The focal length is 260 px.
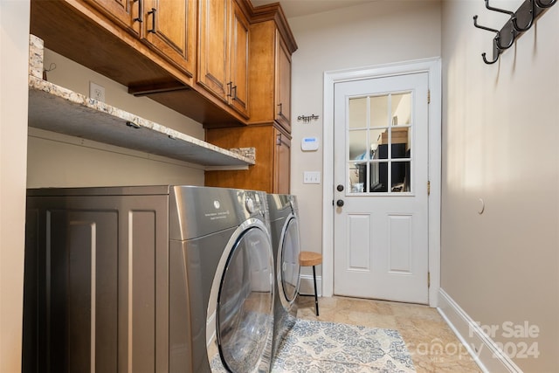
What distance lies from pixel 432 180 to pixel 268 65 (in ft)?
5.44

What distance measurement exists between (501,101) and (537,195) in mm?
528

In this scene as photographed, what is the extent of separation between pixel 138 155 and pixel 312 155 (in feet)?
4.95

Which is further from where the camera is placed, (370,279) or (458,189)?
(370,279)

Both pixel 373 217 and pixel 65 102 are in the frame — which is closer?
pixel 65 102

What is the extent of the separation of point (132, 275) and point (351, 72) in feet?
7.92

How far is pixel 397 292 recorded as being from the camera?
2289 millimetres

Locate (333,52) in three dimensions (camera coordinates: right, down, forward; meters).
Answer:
(0.51, -1.27, 2.48)

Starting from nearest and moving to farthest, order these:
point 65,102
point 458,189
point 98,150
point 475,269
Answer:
point 65,102 → point 98,150 → point 475,269 → point 458,189

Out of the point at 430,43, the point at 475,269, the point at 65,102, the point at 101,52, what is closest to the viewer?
the point at 65,102

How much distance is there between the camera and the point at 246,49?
2010 mm

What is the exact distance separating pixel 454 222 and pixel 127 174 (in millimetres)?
2169

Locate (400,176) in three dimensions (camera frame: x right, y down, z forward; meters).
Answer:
(1.07, -0.09, 2.32)

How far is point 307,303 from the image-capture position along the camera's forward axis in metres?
2.29

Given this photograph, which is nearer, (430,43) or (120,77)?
(120,77)

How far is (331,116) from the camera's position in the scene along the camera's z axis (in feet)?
8.07

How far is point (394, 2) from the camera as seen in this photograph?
2.30 m

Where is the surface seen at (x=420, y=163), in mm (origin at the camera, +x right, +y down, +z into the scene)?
(1220, -196, 2260)

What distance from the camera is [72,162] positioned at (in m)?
1.15

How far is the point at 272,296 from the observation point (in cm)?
126

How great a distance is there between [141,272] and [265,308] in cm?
67

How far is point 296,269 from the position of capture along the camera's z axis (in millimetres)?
1881

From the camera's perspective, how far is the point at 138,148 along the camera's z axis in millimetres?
1436
